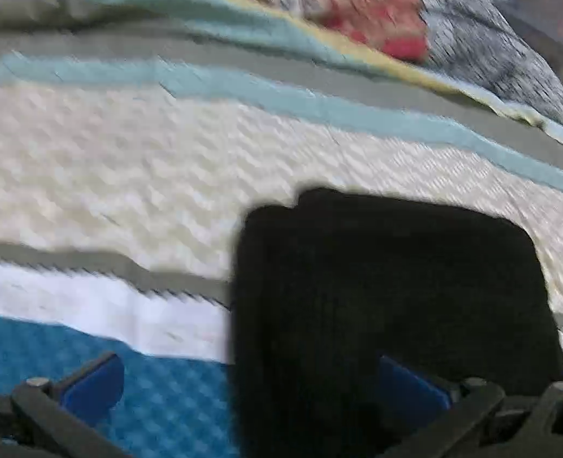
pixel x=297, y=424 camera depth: 16.2 centimeters
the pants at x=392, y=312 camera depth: 19.2 centimeters
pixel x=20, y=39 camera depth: 48.9 centimeters
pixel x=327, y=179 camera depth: 37.6 centimeters
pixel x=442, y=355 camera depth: 18.2 centimeters
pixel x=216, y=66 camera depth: 50.9 centimeters
